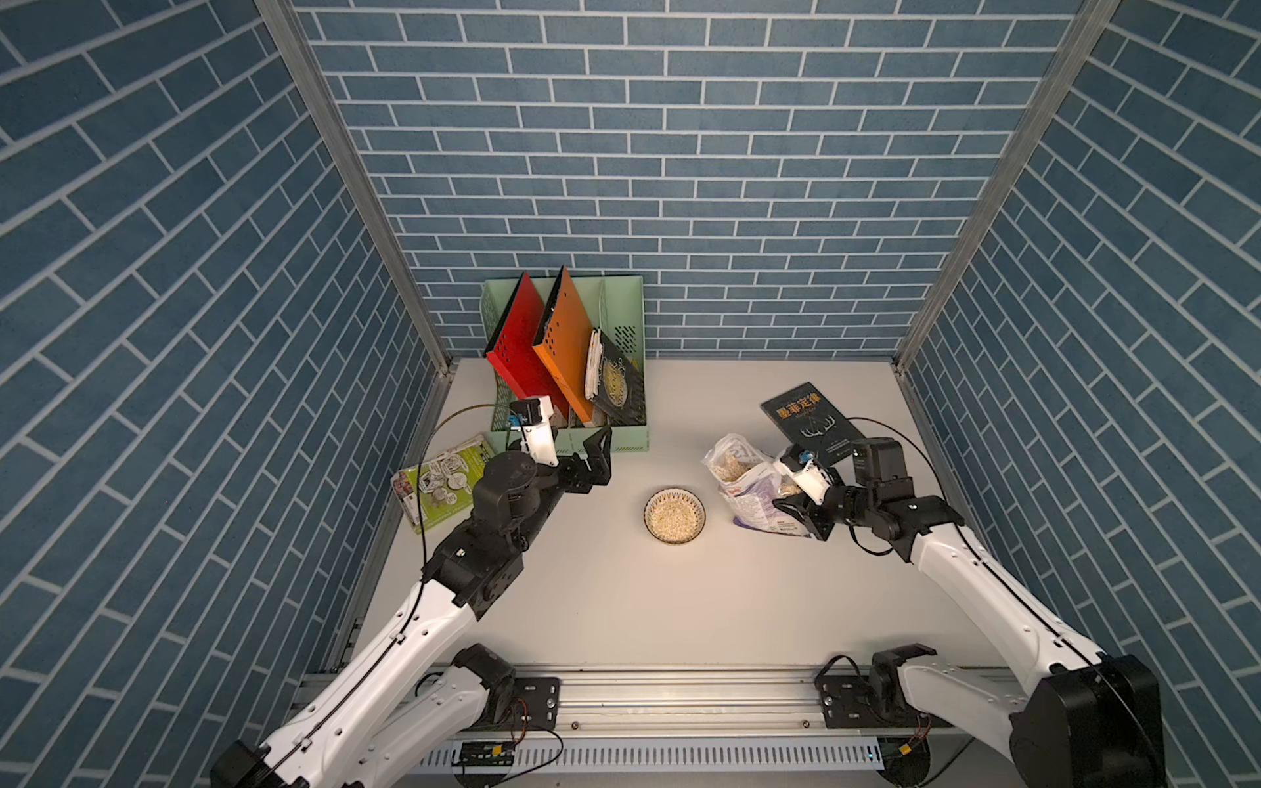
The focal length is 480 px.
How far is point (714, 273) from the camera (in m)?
1.067
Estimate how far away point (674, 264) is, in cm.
105.0
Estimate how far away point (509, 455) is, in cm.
54.3
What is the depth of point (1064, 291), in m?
0.786
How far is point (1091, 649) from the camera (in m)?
0.432
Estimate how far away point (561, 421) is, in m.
1.026
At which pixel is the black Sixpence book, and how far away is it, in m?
(621, 397), 1.013 m
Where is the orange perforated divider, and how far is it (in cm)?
(565, 323), 90.2 cm
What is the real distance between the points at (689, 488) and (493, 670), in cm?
45.1
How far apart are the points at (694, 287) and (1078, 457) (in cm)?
75.3
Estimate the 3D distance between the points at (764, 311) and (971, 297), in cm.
42.7
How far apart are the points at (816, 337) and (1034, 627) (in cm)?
86.1
